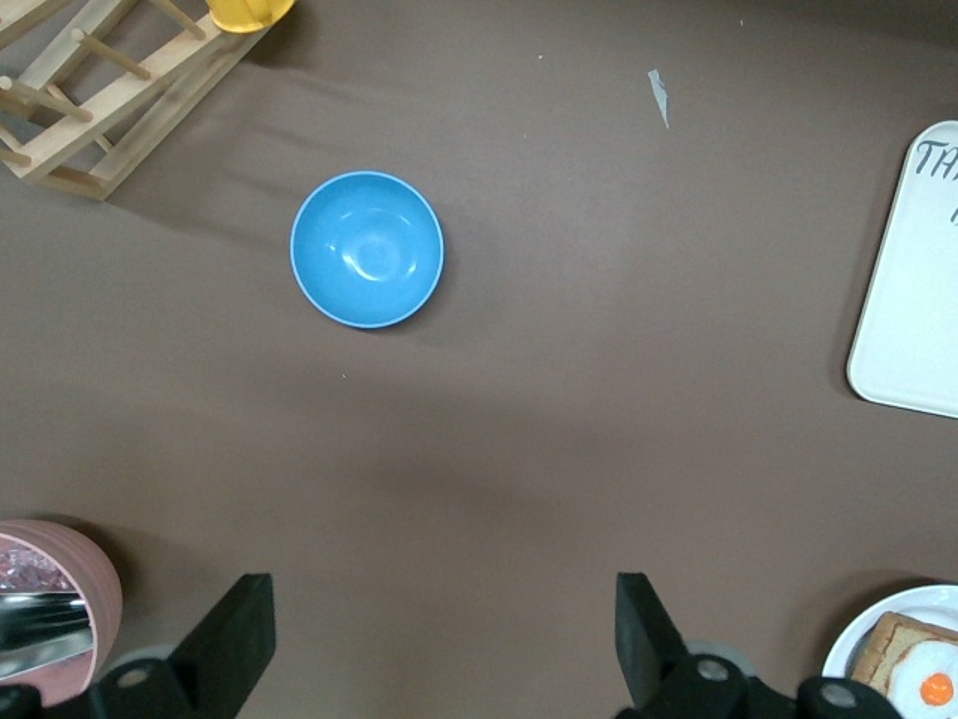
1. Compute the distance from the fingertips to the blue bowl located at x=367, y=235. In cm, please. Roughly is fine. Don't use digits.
forty-three centimetres
